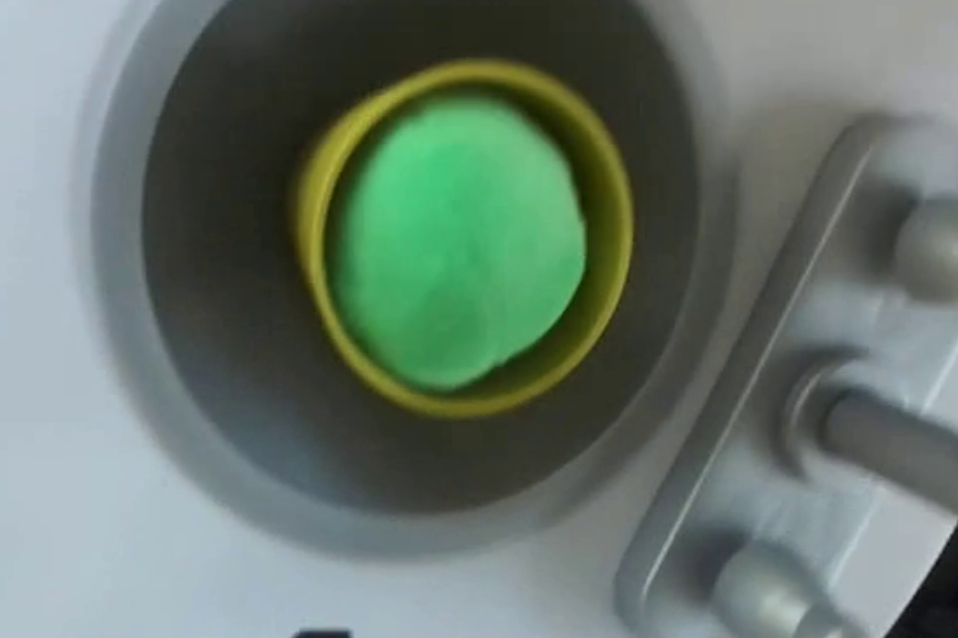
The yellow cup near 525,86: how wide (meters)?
0.079 m

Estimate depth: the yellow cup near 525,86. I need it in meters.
0.286 m

